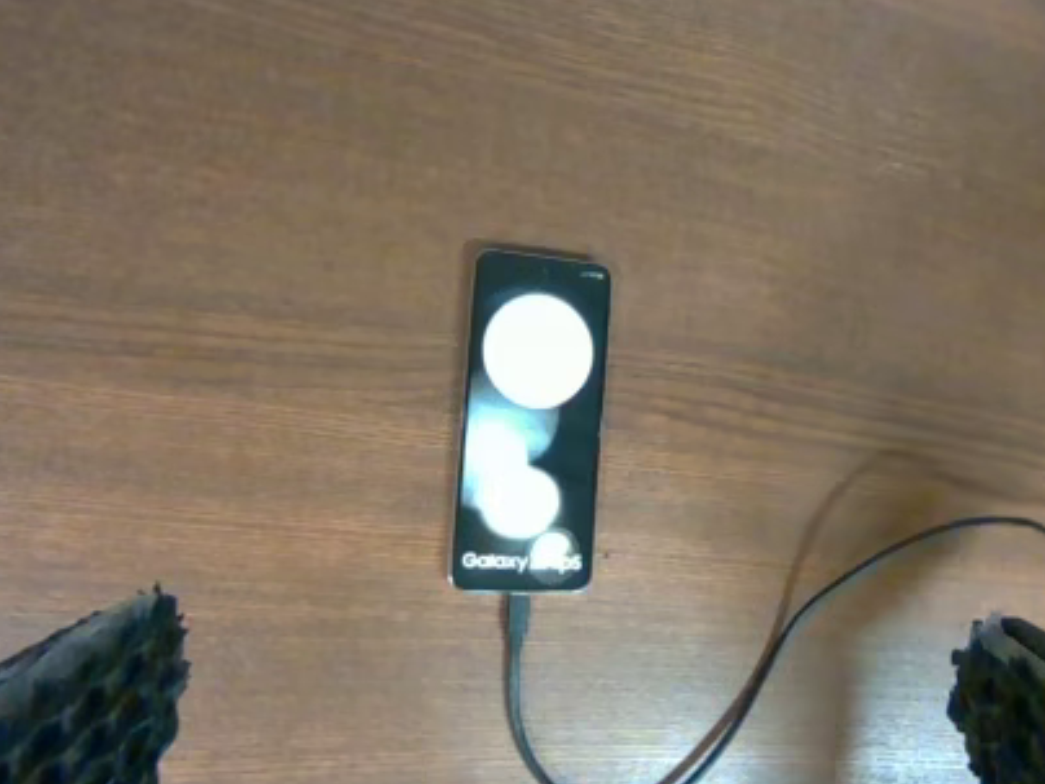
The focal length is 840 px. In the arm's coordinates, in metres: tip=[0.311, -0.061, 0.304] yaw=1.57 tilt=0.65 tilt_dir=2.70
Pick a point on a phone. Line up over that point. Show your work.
Phone: at (539, 327)
Where the gripper would land: (375, 504)
Offset right in the picture ≈ 0.075 m
Offset up in the picture ≈ 0.087 m
Picture right, in the arm's axes = (cos(yaw), sin(yaw)) = (cos(1.57), sin(1.57)) = (0.001, 1.000)
Picture up, in the arm's axes = (-sin(yaw), cos(yaw)) = (-1.000, 0.001)
Move = offset right × picture right + offset up × picture up = 0.075 × (0.001, 1.000) + 0.087 × (-1.000, 0.001) = (-0.087, 0.075) m
Goal = tip + move = (0.311, -0.061) + (-0.087, 0.075) = (0.224, 0.014) m
Length of the move = √((-0.087)² + 0.075²) = 0.115 m
Already lined up (within 0.02 m)? 0.115 ≥ 0.02, so no
